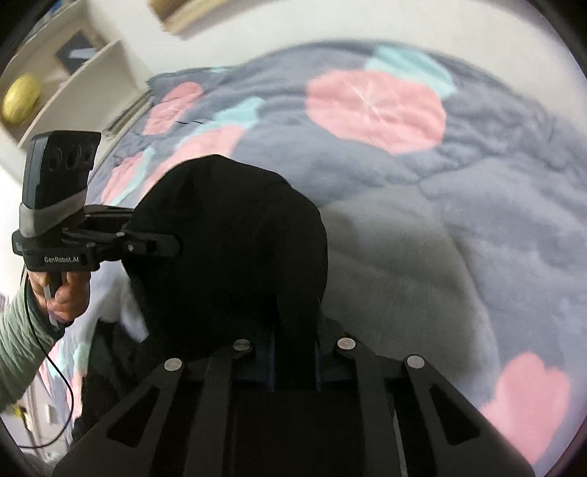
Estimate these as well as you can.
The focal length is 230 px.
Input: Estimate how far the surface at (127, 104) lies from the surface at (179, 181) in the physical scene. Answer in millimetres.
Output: I'd say 1028 millimetres.
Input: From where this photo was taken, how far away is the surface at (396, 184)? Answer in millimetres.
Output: 198 millimetres from the camera.
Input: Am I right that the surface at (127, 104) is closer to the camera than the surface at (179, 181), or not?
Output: No.
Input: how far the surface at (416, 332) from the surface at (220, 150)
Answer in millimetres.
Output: The distance is about 326 millimetres.
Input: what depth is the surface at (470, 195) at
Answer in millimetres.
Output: Close to 163 millimetres.
